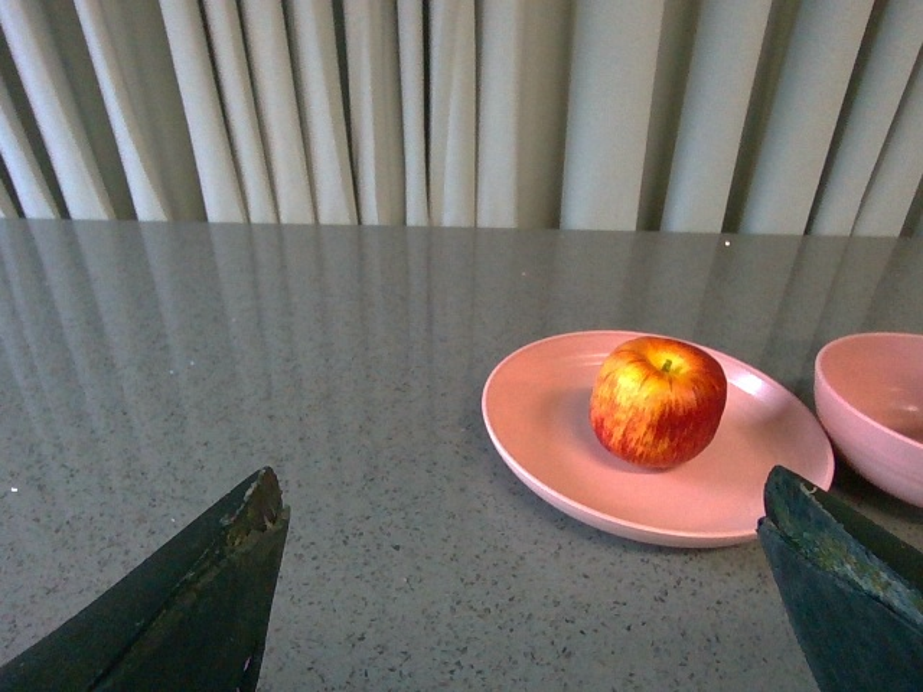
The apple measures 66 mm across.
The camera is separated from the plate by 303 mm.
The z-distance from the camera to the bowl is 363 mm.
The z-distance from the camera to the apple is 291 mm.
